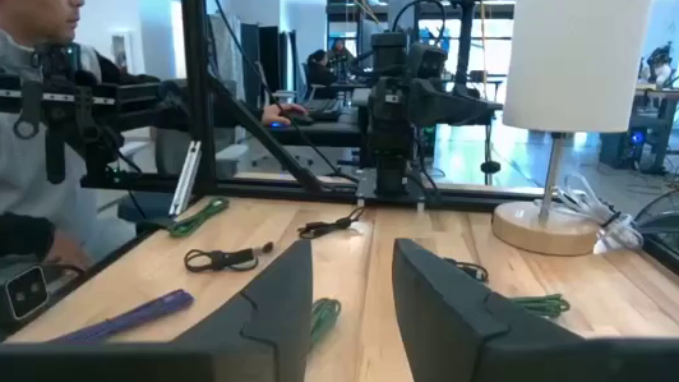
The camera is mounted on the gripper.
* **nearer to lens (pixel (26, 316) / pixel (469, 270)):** pixel (26, 316)
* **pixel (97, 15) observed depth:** 195.3 inches
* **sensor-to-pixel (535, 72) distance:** 22.1 inches
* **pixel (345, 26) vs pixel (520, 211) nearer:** pixel (520, 211)
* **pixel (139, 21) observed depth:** 196.8 inches
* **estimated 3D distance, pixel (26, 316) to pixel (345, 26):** 201.6 inches
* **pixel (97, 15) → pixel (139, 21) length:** 20.9 inches
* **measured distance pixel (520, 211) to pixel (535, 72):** 8.6 inches
